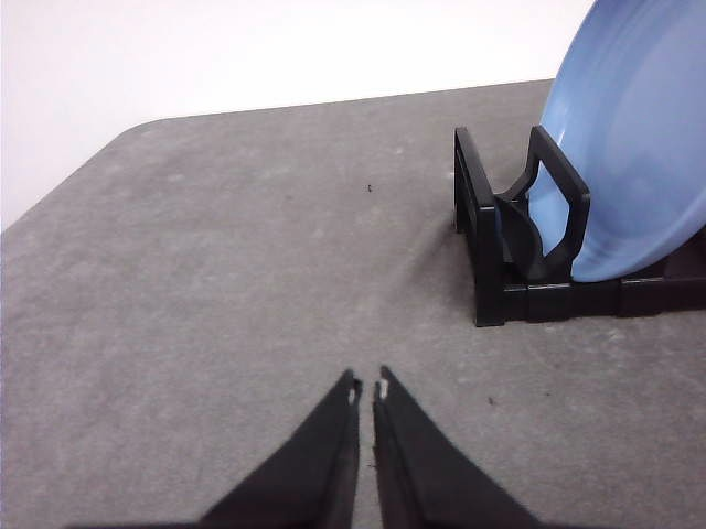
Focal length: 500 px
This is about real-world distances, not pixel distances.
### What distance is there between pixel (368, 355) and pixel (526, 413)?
9.0 centimeters

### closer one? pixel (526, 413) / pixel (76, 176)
Pixel (526, 413)

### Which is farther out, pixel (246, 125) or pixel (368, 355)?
Pixel (246, 125)

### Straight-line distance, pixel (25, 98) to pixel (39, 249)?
37.5 centimeters

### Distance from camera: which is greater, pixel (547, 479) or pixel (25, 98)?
Pixel (25, 98)

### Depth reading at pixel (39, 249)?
43.9 centimeters

